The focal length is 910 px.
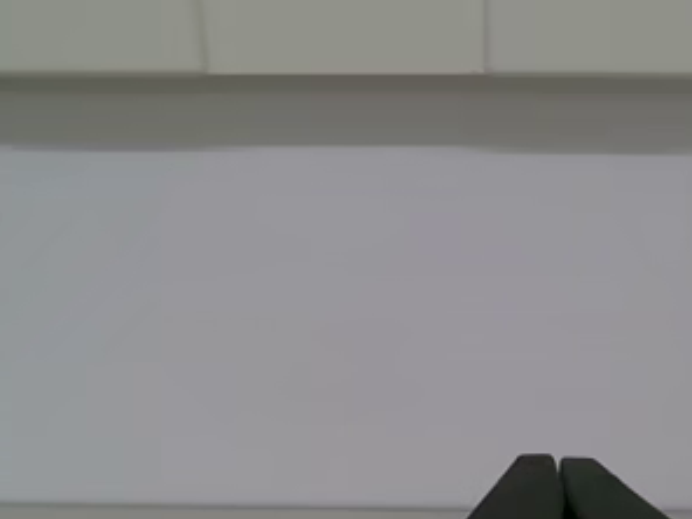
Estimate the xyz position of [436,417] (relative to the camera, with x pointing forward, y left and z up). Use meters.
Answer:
(0.581, -0.059, -0.102)

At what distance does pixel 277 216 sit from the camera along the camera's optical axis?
0.552 metres

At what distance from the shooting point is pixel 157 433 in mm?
617

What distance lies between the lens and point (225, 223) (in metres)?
0.558

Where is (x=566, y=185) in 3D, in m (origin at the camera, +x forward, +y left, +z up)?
(0.516, -0.127, 0.042)

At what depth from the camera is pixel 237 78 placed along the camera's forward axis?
527mm

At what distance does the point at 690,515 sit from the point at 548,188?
243 millimetres

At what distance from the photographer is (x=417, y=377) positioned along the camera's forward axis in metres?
0.574

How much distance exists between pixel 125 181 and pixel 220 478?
0.681 feet

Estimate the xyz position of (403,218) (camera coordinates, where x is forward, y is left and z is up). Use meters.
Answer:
(0.540, -0.035, 0.023)

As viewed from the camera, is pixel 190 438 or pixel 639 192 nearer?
pixel 639 192

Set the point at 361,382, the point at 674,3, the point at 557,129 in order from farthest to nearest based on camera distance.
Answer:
1. the point at 361,382
2. the point at 557,129
3. the point at 674,3

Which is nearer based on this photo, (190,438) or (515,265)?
(515,265)

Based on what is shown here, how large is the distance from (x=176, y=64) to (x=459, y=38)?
0.456 feet

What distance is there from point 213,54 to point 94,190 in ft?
0.465

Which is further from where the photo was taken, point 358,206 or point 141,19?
point 358,206

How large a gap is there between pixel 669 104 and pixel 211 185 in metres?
0.266

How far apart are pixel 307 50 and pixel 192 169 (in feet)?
0.411

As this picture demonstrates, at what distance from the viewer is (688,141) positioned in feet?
1.625

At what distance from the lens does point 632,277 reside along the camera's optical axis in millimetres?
529

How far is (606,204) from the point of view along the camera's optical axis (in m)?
0.516

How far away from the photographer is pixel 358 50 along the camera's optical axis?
17.87 inches

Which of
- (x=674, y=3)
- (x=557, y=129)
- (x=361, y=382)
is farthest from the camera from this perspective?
(x=361, y=382)
